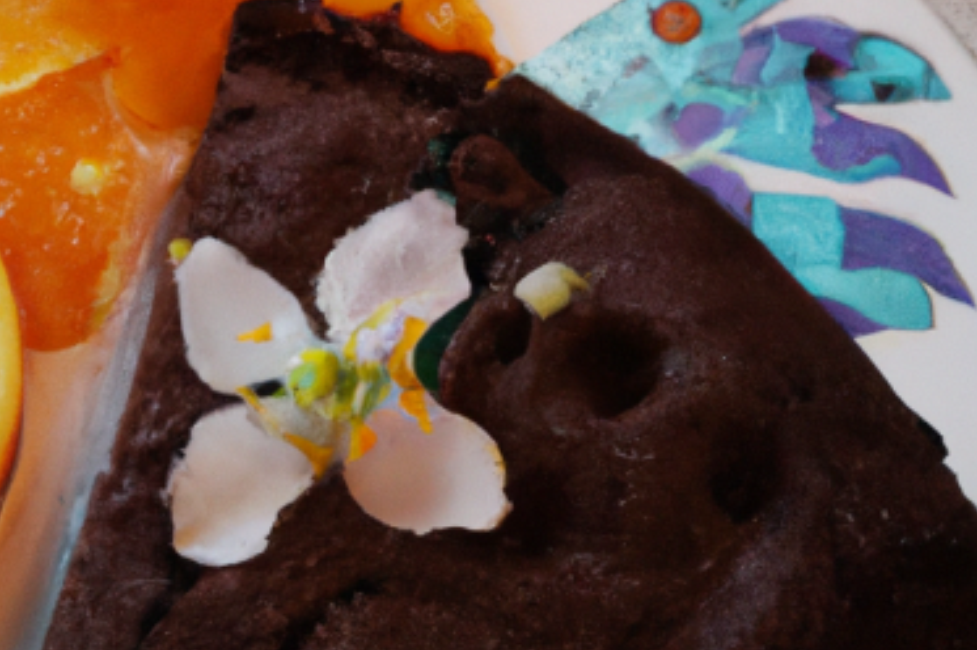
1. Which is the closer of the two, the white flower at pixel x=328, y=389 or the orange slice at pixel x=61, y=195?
The white flower is closer.
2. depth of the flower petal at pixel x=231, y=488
16.5 cm or so.
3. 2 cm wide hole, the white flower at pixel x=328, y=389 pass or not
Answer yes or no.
No
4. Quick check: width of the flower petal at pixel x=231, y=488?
About 1.5 cm, judging by the image.
